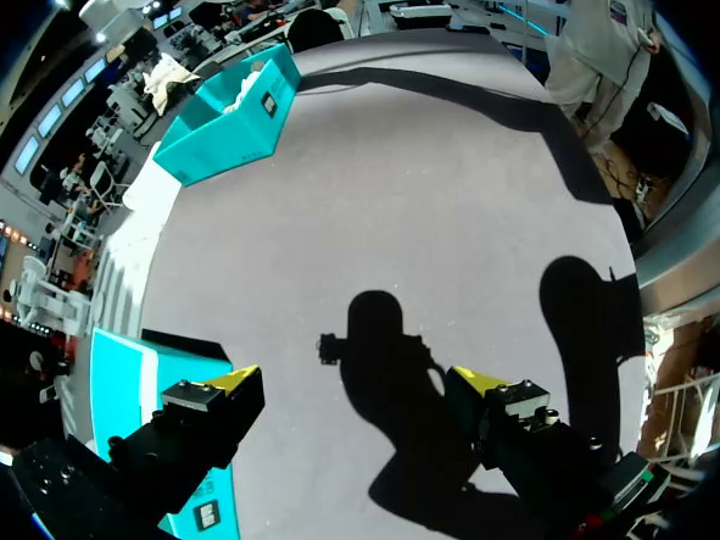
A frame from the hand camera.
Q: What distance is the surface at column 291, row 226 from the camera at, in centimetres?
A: about 39.9 centimetres
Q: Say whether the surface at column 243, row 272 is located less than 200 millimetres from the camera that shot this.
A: no
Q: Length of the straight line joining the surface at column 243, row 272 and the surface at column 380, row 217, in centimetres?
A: about 23.7 centimetres
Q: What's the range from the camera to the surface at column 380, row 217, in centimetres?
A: about 36.3 centimetres
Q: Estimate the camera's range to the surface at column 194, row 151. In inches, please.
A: about 17.2 inches
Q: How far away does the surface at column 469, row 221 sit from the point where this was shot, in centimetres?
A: about 32.7 centimetres
